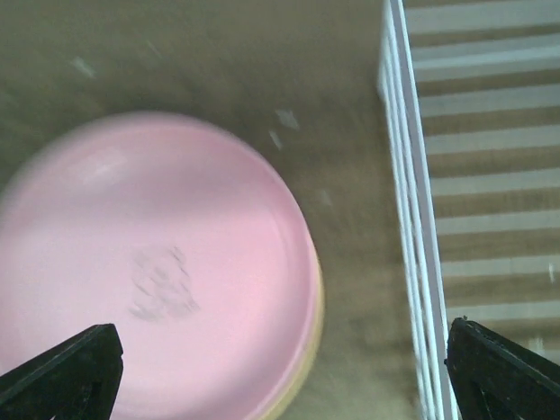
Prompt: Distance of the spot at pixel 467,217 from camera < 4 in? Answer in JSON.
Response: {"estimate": false}

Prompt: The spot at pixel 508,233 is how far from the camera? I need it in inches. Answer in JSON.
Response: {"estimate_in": 10.1}

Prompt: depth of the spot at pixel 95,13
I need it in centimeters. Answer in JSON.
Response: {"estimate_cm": 31.7}

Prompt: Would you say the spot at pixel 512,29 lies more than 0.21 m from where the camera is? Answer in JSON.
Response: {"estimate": true}

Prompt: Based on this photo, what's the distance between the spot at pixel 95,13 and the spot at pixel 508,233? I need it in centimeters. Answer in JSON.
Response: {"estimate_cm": 39.1}

